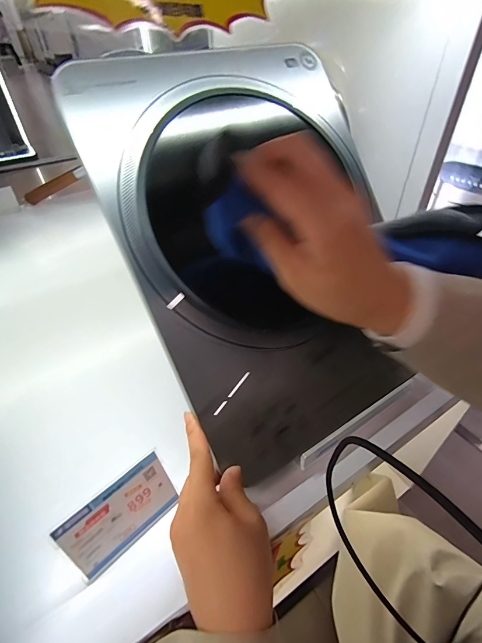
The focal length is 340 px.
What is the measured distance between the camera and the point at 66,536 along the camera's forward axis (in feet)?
0.87

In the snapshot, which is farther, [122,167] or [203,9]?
[122,167]

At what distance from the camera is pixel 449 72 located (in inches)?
16.12

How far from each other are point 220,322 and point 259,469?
0.15 metres

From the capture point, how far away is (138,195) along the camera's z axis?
29.9cm

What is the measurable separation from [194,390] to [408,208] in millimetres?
433

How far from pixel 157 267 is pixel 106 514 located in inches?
8.48

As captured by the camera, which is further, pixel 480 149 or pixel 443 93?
pixel 480 149

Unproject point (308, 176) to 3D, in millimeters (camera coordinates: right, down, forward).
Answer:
(41, -87, 202)

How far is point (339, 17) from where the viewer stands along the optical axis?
49.7 cm

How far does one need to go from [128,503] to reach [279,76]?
0.46 metres

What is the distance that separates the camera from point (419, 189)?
48.9 cm

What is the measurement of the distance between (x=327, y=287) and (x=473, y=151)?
1238 millimetres

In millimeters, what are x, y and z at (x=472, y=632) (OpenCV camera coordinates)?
(253, 340, 366)

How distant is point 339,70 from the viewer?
1.820 feet

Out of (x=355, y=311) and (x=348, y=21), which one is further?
(x=348, y=21)

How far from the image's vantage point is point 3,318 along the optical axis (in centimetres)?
53.8

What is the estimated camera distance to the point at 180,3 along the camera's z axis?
20.8 cm

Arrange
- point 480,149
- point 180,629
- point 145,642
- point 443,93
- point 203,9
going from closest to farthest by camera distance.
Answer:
point 203,9 → point 180,629 → point 145,642 → point 443,93 → point 480,149

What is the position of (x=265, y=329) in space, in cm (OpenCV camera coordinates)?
(2.5, 0.8, 33.6)

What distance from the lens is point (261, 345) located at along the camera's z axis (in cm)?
33.1

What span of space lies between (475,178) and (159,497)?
1.34 m

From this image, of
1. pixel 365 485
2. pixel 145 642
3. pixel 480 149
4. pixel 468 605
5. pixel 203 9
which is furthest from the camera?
pixel 480 149
